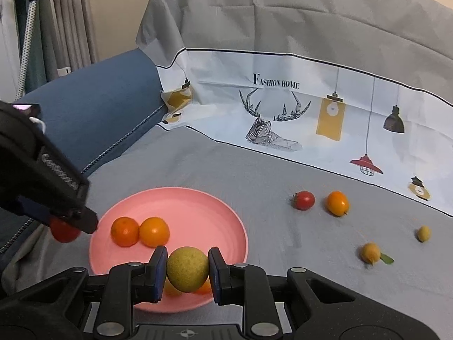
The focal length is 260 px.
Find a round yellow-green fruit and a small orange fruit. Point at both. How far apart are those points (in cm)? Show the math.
Round yellow-green fruit: at (187, 268), depth ≈ 12.1 cm
Small orange fruit: at (336, 202), depth ≈ 36.4 cm
Gap in the image plane ≈ 23.3 cm
Depth gap = 36.4 - 12.1 = 24.3 cm
Straight-line distance = sqrt(gap in the image plane^2 + depth gap^2) = sqrt(23.3^2 + 24.3^2) = 33.7 cm
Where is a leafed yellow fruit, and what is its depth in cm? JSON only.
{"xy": [370, 252], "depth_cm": 29.1}
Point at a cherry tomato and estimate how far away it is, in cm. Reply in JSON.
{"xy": [303, 200], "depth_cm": 38.2}
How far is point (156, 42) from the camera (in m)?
0.627
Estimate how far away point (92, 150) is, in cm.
43.9
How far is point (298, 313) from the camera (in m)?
0.072
